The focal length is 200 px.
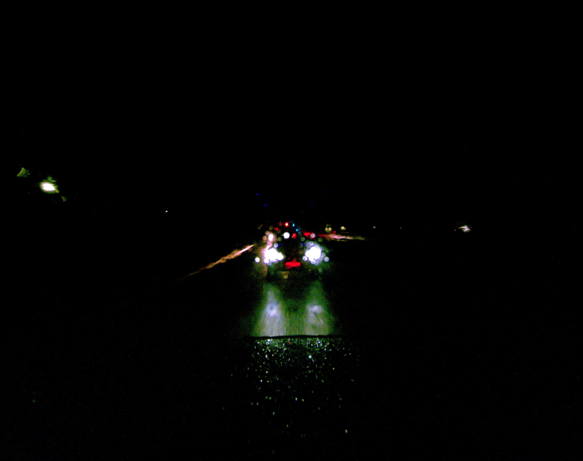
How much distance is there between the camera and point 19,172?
86.1ft

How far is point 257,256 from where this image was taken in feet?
46.3

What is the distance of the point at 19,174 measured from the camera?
26.6 meters

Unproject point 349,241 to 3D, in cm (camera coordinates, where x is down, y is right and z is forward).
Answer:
(112, 766, 2753)

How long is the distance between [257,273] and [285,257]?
210 cm

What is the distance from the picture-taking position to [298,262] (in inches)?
275

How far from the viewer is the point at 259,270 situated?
905 centimetres

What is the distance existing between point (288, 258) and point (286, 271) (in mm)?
401

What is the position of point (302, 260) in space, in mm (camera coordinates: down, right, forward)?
(996, 354, 7463)

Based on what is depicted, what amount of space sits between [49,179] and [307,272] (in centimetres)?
6359

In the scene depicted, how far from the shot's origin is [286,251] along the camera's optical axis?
23.2 ft

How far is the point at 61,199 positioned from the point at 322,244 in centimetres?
5525

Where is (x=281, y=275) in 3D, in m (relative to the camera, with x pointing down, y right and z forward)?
(1.40, -0.37, 6.75)

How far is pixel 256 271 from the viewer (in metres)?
8.93

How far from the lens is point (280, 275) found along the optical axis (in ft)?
22.9

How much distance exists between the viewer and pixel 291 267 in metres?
6.73
